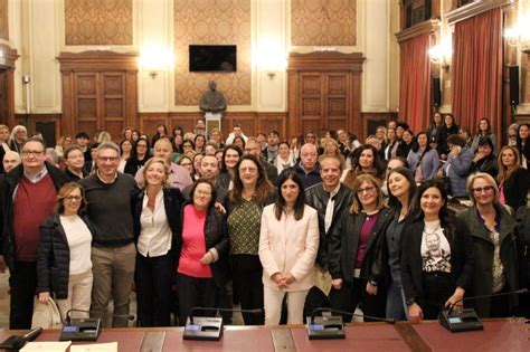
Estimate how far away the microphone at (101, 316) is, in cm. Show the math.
Edge pixels: (66, 316), (135, 319)
Physical size across the line of sight: about 33.3 cm
Size in the image = sqrt((135 - 66)^2 + (319 - 316)^2) = 69 px
Focal length: about 690 px
Distance from the camera = focal length * physical size / size in the image = 690 * 33.3 / 69 = 333.0 cm
